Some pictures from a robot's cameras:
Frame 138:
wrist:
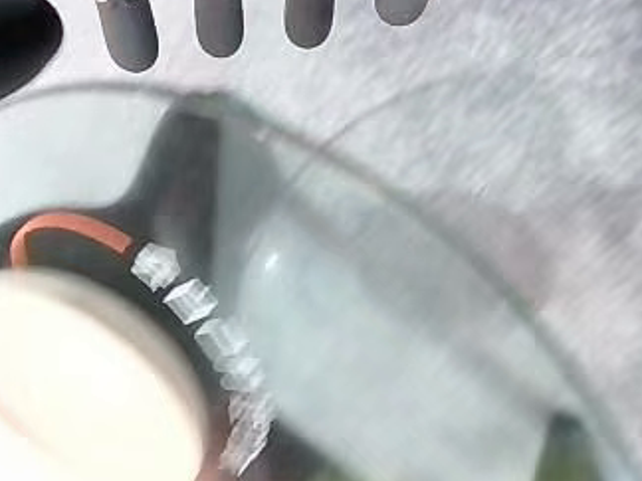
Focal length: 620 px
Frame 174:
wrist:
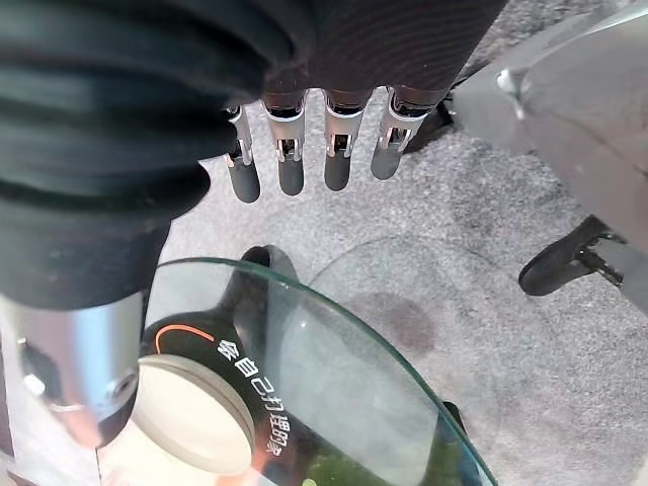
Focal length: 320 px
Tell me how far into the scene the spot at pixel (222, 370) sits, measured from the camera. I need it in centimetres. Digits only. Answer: 38.6
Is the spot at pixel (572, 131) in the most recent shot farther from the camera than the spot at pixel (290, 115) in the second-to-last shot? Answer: Nope.
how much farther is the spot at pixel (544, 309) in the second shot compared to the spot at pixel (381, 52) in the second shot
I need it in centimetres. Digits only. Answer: 56.5
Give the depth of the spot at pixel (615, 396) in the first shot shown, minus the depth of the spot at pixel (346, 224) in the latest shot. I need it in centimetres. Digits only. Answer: 14.8
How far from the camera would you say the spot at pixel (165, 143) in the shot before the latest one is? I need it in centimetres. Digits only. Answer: 31.3
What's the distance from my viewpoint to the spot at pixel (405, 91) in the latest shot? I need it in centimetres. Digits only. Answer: 9.4
